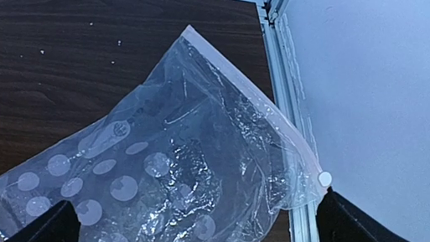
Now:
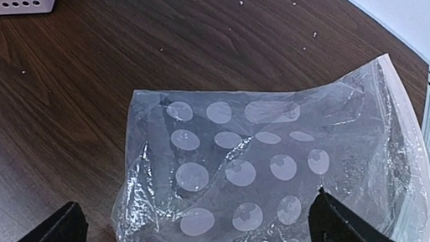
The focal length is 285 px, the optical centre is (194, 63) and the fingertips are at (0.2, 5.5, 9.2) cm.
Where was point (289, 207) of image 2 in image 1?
[147, 219]
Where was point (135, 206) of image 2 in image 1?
out of view
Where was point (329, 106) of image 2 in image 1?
[156, 103]
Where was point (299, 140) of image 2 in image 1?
[134, 153]
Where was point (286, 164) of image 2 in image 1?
[125, 184]
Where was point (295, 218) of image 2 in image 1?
[155, 226]
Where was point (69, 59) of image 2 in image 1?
out of view
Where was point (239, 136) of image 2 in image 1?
[80, 178]
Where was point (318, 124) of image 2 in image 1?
[151, 126]
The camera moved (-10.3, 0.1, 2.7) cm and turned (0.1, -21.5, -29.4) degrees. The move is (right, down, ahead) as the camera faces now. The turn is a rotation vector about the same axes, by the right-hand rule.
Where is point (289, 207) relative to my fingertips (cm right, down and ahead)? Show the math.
Match in image 1: (147, 219)
Lens distortion: too large to triangulate
Depth ≈ 21.5 cm
Right of the camera ≈ 8.2 cm
Down from the camera ≈ 12.4 cm
Offset = (right, down, depth) − fingertips = (8.2, 12.4, 21.5) − (0.2, 5.5, 9.2) = (8.0, 6.9, 12.3) cm
Is that point where the fingertips would close? no
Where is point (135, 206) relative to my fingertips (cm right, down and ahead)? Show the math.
Match in image 1: out of view, so can't triangulate
Depth ≈ 20.1 cm
Right of the camera ≈ -4.6 cm
Down from the camera ≈ 11.2 cm
Offset = (right, down, depth) − fingertips = (-4.6, 11.2, 20.1) − (0.2, 5.5, 9.2) = (-4.8, 5.7, 10.9) cm
Is that point where the fingertips would close? no
